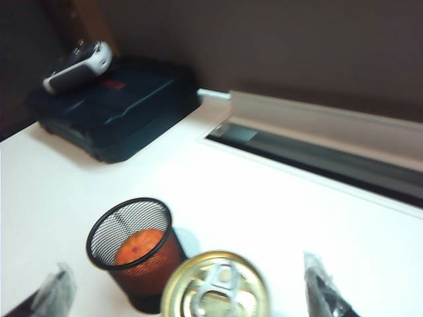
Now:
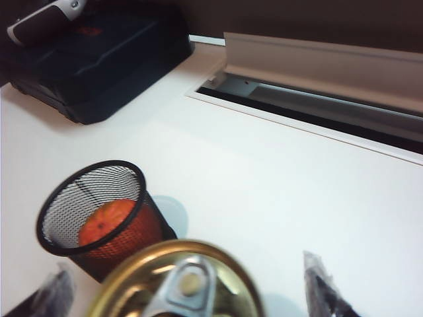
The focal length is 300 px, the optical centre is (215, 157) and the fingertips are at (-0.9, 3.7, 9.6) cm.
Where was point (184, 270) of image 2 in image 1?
[220, 268]
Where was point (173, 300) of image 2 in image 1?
[215, 284]
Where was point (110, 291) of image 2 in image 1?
[177, 279]
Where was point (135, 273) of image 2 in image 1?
[190, 268]
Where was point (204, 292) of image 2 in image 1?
[233, 279]
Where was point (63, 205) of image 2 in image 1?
[104, 233]
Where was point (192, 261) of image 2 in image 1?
[224, 263]
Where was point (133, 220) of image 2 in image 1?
[162, 246]
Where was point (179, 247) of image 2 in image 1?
[215, 255]
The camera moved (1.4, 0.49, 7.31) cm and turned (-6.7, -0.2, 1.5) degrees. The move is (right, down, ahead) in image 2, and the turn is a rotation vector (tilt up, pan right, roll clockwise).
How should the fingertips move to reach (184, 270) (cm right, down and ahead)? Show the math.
In image 1: (220, 268)
Lens distortion: small
With the camera's turn undone = (220, 268) rotated by (6.7, 0.2, -1.5) degrees = (223, 229)
Disparity in y = 229 − 270 = -41 px
Pixels from centre = 229 − 157 = 72 px
Depth = (focal length × move down − pixels from centre × move ahead) / disparity = (300 × 0.49 − 72 × 7.31) / (-41) = (147 − 526.32) / (-41) = -379.32 / (-41) = 9.3 cm
Right of the camera = (x − centre x) × depth / focal length = (184 − 215) × 9.3 / 300 = -1.0 cm
Down from the camera = (y − centre y) × depth / focal length = (270 − 157) × 9.3 / 300 = 3.5 cm
Offset = (right, down, depth) − fingertips = (-1.0, 3.5, 9.3) − (-0.9, 3.7, 9.6) = (-0.1, -0.2, -0.3) cm
If I closed now, would that point be between the fingertips? yes
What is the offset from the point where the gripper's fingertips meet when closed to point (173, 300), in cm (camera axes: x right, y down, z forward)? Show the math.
In image 1: (215, 284)
Lens distortion: small
With the camera's turn undone = (215, 284) rotated by (6.7, 0.2, -1.5) degrees = (219, 244)
Disparity in y = 244 − 300 = -56 px
Pixels from centre = 244 − 157 = 87 px
Depth = (focal length × move down − pixels from centre × move ahead) / disparity = (300 × 0.49 − 87 × 7.31) / (-56) = (147 − 635.97) / (-56) = -488.97 / (-56) = 8.7 cm
Right of the camera = (x − centre x) × depth / focal length = (173 − 215) × 8.7 / 300 = -1.2 cm
Down from the camera = (y − centre y) × depth / focal length = (300 − 157) × 8.7 / 300 = 4.1 cm
Offset = (right, down, depth) − fingertips = (-1.2, 4.1, 8.7) − (-0.9, 3.7, 9.6) = (-0.3, 0.4, -0.9) cm
If I closed now, would that point be between the fingertips? yes
